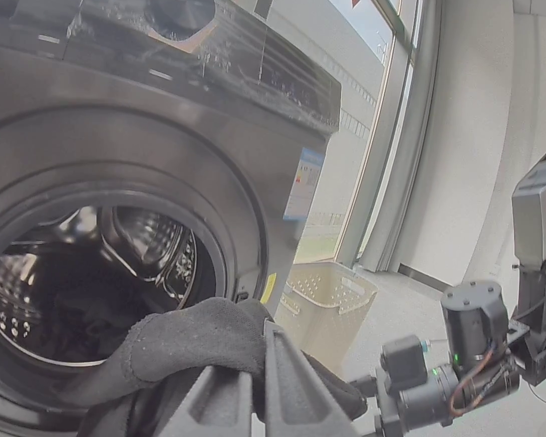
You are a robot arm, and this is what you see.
Relative to the camera, is the spot at (491, 200) nearer than the spot at (313, 315)?
Answer: no
How much distance separates the camera from the spot at (37, 50)? Reply in plain English.
Answer: Depth: 119 mm.
Quick one: depth of the spot at (150, 262)? Reply in plain English.
Answer: 582 mm, roughly.
Does the spot at (397, 207) lie beyond 3500 mm of the camera?
Answer: no
